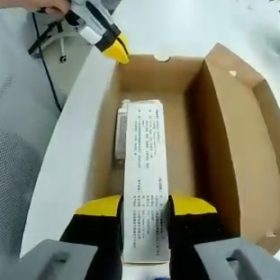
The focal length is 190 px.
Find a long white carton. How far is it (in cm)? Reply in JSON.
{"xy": [146, 161], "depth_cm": 12.3}
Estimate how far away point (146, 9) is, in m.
0.642
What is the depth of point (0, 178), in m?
0.202
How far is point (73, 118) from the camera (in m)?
0.338
